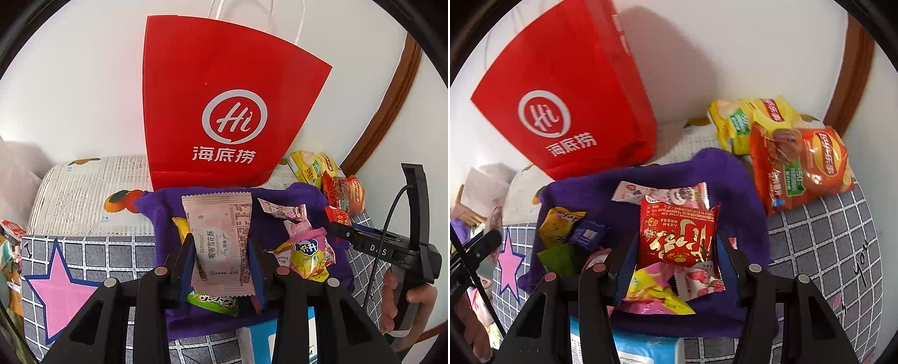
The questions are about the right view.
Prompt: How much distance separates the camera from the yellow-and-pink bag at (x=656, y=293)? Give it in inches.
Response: About 5.3 inches.

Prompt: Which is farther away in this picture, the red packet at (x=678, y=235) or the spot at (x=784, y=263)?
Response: The spot at (x=784, y=263).

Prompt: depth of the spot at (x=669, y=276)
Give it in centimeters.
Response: About 14.4 centimeters.

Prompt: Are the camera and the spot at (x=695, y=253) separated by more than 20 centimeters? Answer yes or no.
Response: No.

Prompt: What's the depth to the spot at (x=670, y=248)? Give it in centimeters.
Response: About 10.3 centimeters.

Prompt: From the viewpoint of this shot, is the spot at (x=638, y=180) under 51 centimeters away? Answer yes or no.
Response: Yes.

